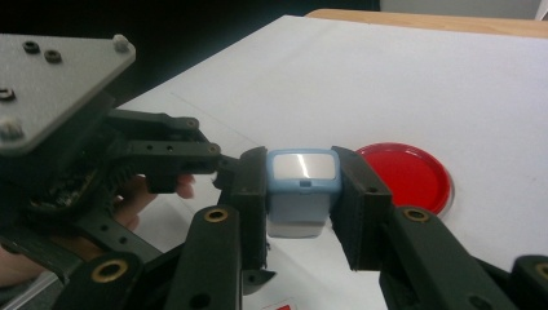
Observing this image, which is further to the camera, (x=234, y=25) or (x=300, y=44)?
(x=234, y=25)

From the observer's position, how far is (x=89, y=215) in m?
0.120

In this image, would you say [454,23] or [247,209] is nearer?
[247,209]

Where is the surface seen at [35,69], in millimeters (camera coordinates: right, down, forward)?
(-84, -30, 98)

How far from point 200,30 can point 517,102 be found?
51.4 cm

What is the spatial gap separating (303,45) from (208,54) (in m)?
0.200

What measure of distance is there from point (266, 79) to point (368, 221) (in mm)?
340

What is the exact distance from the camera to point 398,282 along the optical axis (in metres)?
0.067

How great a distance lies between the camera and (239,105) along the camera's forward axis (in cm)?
35.7

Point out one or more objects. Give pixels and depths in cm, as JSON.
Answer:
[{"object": "small blue-and-white plastic stamper", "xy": [304, 190], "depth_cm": 8.4}]

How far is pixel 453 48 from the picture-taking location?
0.335m

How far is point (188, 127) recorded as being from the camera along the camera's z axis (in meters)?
0.163

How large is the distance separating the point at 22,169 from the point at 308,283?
0.157m

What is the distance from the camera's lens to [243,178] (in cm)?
8.0

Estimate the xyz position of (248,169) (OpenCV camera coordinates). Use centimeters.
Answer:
(-0.8, 0.5, 8.6)

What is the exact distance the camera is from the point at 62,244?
0.390 feet

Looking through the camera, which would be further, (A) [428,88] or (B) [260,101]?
(B) [260,101]

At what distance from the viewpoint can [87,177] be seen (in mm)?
126
